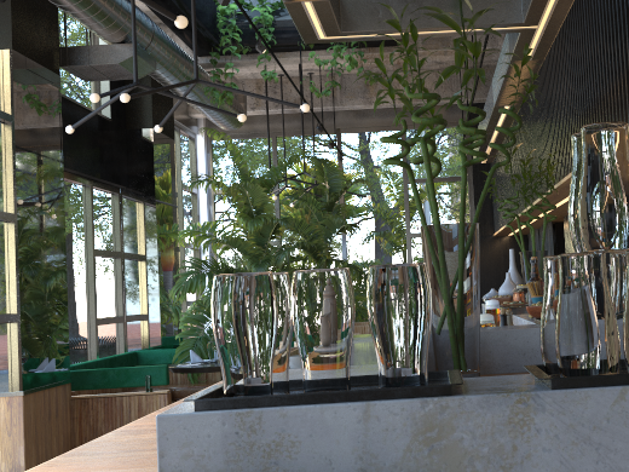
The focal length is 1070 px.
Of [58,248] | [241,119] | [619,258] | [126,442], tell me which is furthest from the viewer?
[58,248]

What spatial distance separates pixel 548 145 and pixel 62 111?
453cm

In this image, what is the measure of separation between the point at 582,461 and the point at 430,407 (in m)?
0.25

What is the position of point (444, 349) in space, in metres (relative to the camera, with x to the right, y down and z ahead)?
(0.43, 0.37, 3.51)

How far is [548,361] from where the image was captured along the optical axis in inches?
70.8

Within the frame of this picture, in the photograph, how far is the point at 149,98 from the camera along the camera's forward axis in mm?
12195

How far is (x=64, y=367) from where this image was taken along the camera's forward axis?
354 inches

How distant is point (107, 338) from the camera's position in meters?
11.6

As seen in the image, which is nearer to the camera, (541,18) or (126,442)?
(126,442)

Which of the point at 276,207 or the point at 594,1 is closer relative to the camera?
the point at 594,1

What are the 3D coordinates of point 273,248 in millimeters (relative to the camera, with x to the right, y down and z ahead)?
(-435, 138, 12069)

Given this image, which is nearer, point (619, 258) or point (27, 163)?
point (619, 258)

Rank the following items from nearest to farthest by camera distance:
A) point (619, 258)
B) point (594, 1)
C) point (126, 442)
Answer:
point (619, 258), point (126, 442), point (594, 1)

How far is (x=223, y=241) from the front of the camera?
12.3 m

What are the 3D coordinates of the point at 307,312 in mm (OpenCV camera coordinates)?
(-9, 123, 1739)

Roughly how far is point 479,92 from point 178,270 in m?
5.41

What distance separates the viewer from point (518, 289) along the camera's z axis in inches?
279

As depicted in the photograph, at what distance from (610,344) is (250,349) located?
0.57 meters

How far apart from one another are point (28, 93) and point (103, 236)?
11.1ft

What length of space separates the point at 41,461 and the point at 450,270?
224 inches

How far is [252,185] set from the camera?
12.3m

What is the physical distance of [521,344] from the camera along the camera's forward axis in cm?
371

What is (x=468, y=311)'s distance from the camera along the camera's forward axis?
3.50 metres
